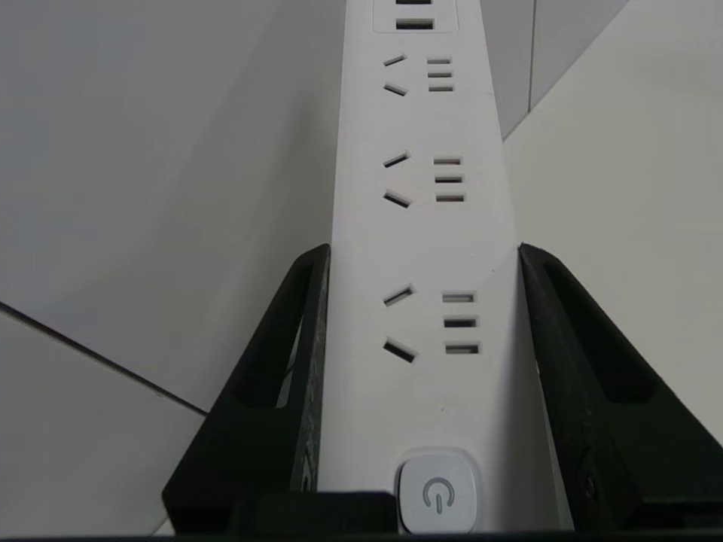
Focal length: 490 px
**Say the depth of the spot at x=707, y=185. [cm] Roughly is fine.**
approx. 40 cm

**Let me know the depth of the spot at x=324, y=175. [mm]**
approx. 293 mm

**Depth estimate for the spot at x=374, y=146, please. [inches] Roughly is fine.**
approx. 5 in

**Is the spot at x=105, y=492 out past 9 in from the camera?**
yes

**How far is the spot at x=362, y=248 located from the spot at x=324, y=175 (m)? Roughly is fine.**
approx. 0.18 m

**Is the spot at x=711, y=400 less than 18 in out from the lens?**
yes

